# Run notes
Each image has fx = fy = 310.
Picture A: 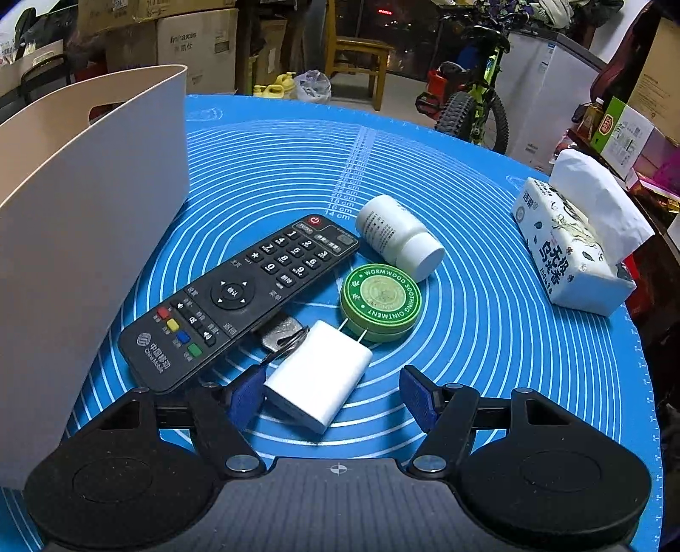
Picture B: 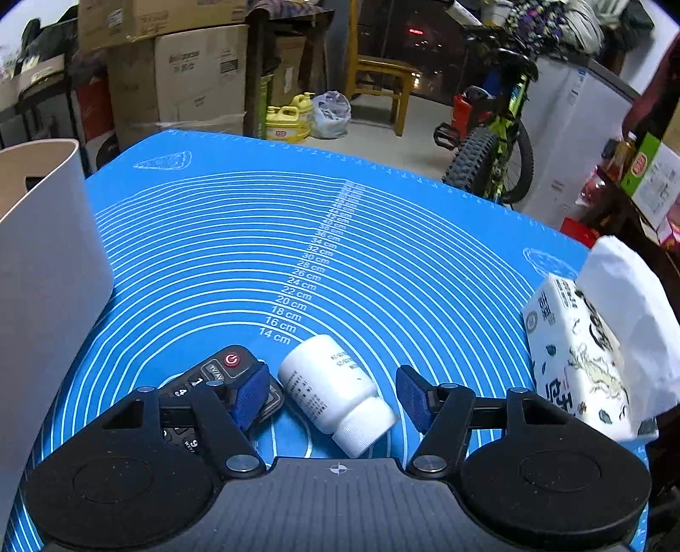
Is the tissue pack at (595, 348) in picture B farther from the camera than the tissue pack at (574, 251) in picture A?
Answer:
no
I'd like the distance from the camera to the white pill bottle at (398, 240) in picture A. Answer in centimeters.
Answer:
20.5 centimetres
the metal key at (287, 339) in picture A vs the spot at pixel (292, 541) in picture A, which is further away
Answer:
the metal key at (287, 339) in picture A
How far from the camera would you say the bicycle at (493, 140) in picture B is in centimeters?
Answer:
48.7 centimetres
